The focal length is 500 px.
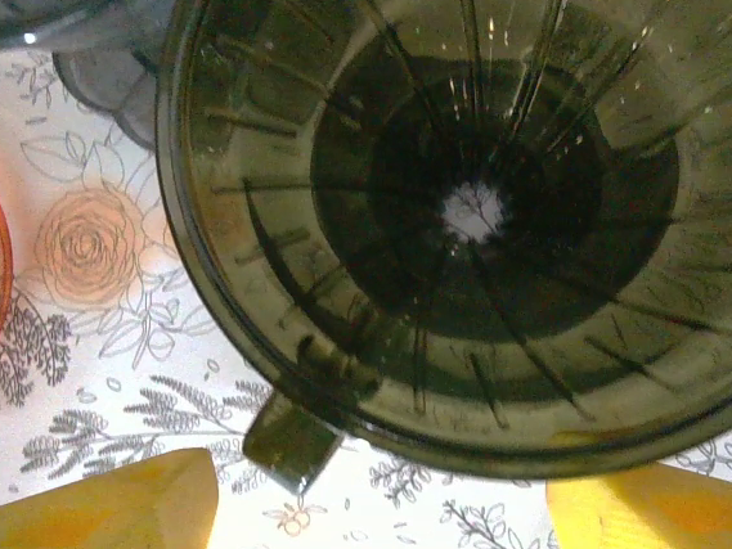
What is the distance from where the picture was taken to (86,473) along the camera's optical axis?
0.532 feet

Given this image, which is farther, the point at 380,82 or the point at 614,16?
the point at 380,82

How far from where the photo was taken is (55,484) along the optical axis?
164 mm

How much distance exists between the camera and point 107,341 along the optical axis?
0.165 metres

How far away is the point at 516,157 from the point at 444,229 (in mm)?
29

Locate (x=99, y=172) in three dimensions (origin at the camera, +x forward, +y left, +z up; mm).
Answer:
(169, 89, 34)

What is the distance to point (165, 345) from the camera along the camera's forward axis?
16.2 cm

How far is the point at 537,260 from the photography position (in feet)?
0.460

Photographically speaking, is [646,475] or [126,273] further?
[126,273]

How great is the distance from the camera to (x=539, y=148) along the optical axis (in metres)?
0.139

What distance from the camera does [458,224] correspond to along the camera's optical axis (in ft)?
0.495

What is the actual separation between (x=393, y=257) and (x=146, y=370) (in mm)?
87

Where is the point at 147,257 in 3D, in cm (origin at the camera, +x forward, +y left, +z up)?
(16.5, 7.1, 0.5)

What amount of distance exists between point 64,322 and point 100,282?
18 millimetres

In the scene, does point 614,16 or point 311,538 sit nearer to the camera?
point 614,16

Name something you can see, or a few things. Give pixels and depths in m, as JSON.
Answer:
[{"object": "olive-green dripper", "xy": [475, 202], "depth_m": 0.150}]

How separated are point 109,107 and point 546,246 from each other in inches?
5.61

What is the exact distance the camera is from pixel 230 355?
0.158 m
